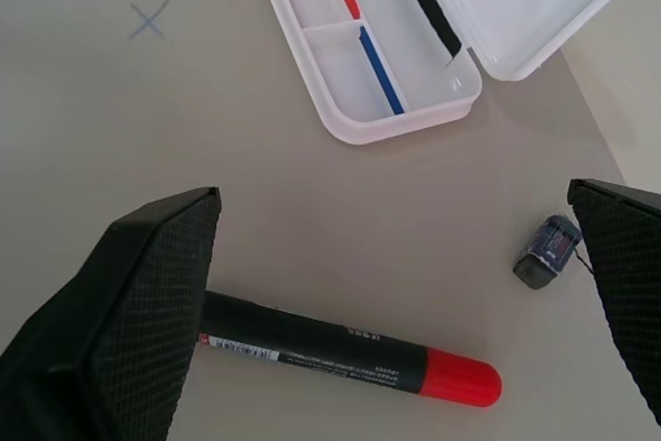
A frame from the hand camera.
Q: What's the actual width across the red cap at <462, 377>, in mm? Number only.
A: 15
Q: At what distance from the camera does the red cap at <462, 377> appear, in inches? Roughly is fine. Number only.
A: 8
